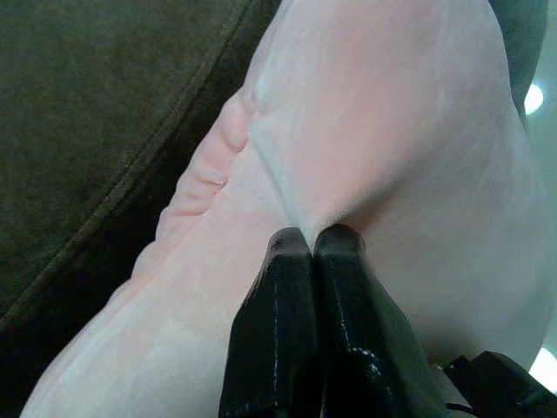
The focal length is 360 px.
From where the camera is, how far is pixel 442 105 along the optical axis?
3.87 inches

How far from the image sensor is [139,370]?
119 millimetres

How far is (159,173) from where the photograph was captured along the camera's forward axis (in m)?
0.196

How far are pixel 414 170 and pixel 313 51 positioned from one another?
0.151 feet

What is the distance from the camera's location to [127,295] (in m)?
0.152

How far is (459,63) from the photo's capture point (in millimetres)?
102

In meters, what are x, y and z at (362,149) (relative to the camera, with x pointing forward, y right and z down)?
(0.097, 0.022, -0.016)

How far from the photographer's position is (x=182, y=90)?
19.4cm

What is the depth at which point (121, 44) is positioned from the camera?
188mm

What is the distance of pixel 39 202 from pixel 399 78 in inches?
7.31

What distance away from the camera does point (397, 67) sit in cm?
9.9

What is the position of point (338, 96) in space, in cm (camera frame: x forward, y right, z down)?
(10.1, 1.7, -3.2)

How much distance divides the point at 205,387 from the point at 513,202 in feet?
0.392

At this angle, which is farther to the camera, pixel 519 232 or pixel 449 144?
pixel 519 232

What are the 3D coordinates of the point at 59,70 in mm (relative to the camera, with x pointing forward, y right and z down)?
(182, -113, -71)

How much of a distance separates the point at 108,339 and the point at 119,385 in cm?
2.0

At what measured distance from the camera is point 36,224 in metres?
0.189

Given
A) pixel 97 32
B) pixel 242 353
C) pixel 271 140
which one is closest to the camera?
pixel 242 353

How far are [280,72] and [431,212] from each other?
0.067 m

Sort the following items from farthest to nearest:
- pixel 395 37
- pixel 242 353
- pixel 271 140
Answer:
pixel 271 140 > pixel 395 37 > pixel 242 353

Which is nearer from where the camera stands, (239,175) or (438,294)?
(438,294)

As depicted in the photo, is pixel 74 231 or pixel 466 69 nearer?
pixel 466 69
